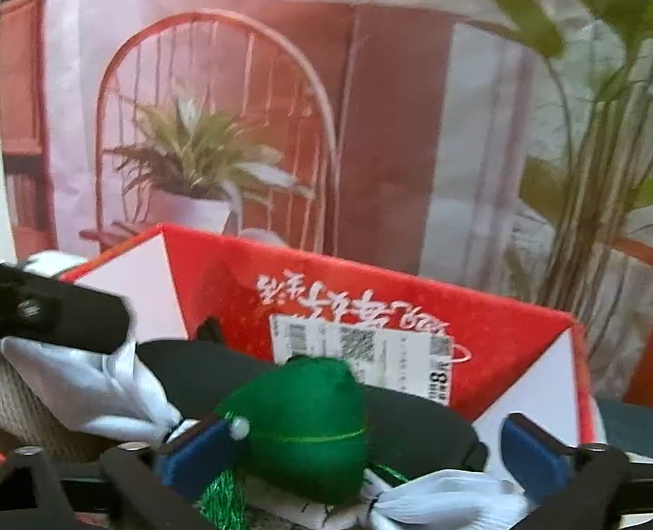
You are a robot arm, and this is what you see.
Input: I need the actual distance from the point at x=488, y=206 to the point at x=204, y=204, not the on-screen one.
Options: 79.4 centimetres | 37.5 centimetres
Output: 37.5 centimetres
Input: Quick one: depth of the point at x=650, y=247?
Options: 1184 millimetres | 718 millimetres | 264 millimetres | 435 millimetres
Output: 435 millimetres
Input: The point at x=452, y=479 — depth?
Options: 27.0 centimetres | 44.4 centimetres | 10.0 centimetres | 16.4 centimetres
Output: 16.4 centimetres
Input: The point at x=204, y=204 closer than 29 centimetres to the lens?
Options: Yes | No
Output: No
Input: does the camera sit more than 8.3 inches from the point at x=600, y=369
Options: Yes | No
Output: Yes
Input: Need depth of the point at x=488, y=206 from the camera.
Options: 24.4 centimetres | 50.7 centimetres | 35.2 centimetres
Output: 50.7 centimetres
